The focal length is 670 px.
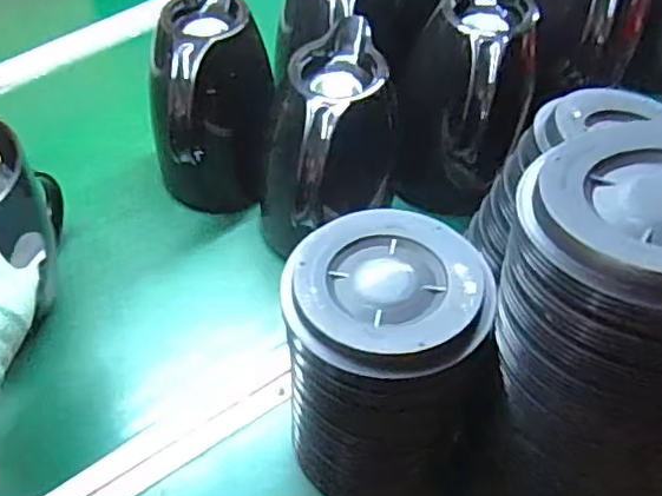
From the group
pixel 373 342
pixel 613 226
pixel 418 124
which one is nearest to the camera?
pixel 613 226

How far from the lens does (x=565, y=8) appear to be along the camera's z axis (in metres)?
0.698

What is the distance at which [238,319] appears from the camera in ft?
2.131

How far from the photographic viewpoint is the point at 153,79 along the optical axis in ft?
2.014

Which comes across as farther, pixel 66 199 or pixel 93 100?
pixel 93 100

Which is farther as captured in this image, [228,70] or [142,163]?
[142,163]

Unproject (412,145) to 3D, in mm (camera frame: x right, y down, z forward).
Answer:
(77, -102, 693)

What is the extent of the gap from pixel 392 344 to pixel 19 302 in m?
0.242

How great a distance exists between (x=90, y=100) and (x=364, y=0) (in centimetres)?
34.9

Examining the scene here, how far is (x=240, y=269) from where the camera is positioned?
26.34 inches

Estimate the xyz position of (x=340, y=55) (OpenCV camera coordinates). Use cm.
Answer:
(0.5, -16.2, 58.1)

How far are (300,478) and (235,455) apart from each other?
58mm

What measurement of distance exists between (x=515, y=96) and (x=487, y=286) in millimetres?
277

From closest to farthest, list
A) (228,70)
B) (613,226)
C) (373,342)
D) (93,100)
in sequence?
(613,226) < (373,342) < (228,70) < (93,100)

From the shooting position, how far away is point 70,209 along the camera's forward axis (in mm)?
655

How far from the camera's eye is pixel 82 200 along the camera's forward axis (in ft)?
2.193

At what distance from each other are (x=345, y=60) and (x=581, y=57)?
9.40 inches

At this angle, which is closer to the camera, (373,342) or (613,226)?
(613,226)

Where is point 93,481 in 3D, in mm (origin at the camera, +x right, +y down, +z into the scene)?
(-197, 195, 523)

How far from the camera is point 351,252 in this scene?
421 mm

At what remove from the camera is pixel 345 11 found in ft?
2.003

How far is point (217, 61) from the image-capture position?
598 mm
